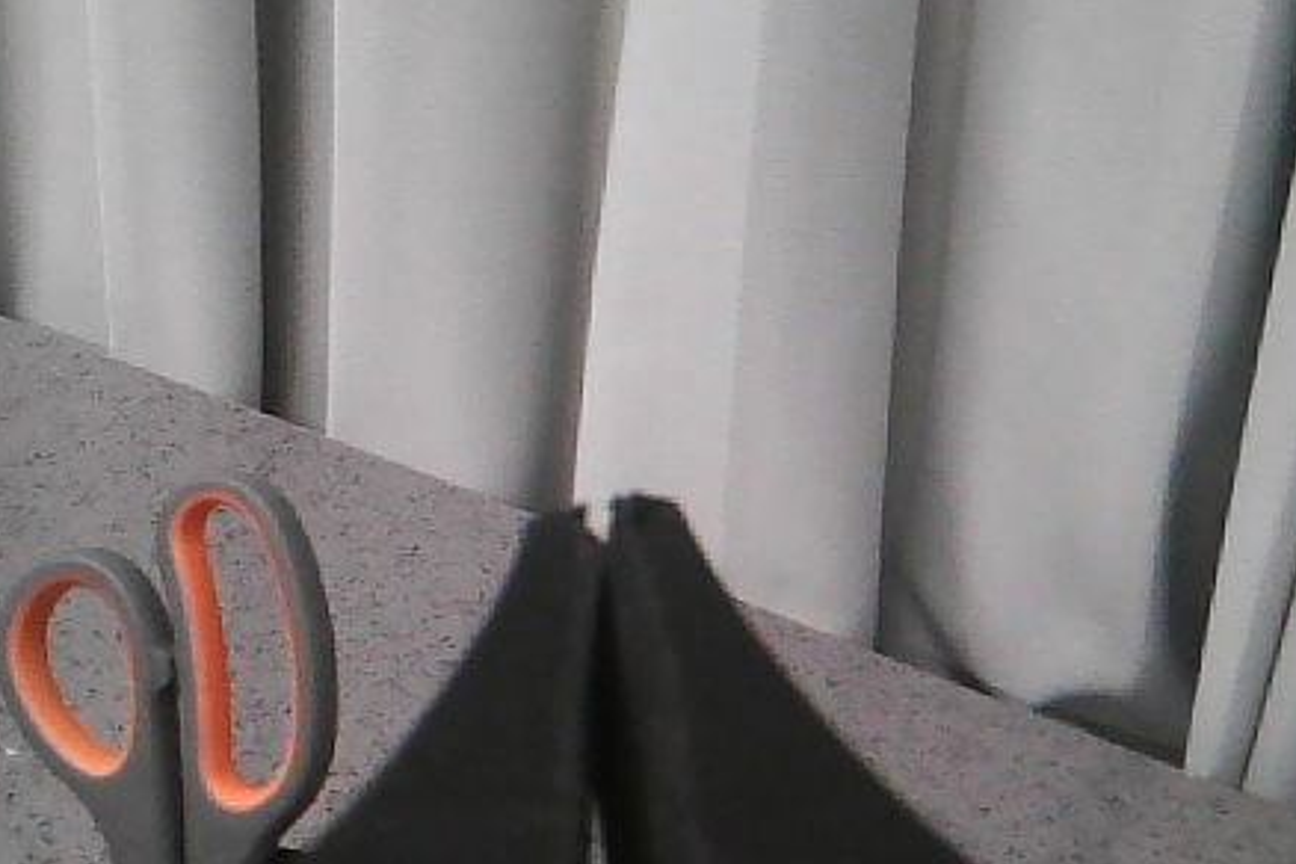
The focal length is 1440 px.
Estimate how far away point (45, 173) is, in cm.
68.3
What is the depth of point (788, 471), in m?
0.52
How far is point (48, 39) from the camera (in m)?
0.66
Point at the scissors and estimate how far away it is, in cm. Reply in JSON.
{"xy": [190, 827], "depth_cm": 29.2}
